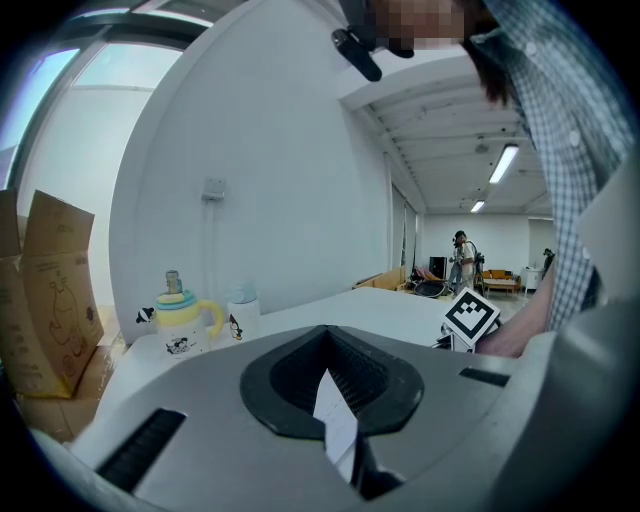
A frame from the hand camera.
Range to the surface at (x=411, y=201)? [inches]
144.5

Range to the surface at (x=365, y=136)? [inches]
56.6

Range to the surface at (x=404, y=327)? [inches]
17.8

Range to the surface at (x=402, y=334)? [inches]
16.3

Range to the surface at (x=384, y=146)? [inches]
69.8

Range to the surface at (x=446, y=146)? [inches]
65.1

